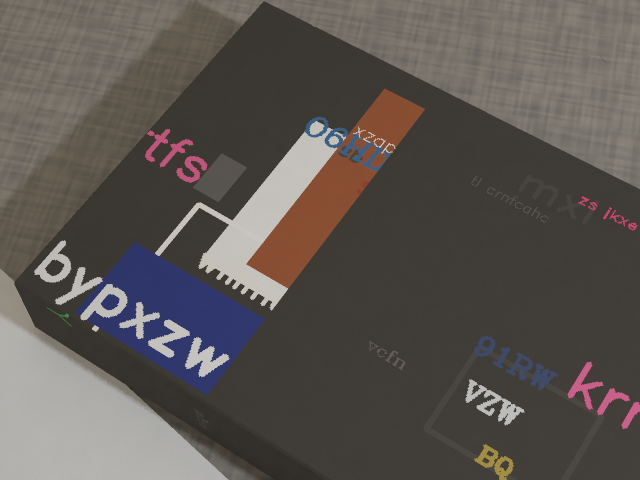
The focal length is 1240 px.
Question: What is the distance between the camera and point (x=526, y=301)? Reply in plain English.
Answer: Roughly 40.6 centimeters from the viewpoint.

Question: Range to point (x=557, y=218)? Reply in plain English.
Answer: Point (x=557, y=218) sits about 42.2 centimeters away.

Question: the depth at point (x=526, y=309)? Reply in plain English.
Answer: Looks like 40.5 centimeters.

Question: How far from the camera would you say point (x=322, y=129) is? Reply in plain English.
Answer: The depth is 44.3 centimeters.

